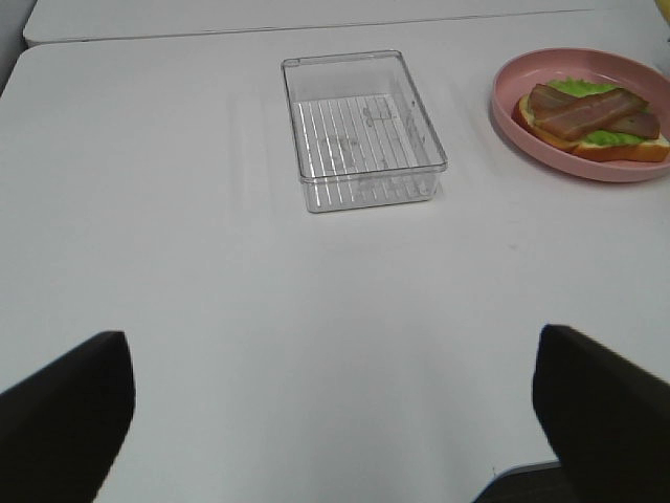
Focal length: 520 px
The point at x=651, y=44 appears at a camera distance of 0.679 m.
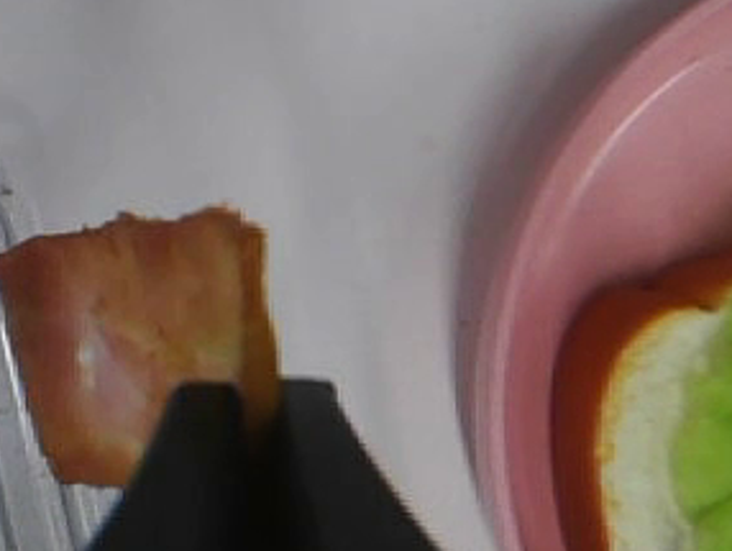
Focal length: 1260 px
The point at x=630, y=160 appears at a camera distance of 0.301 m.
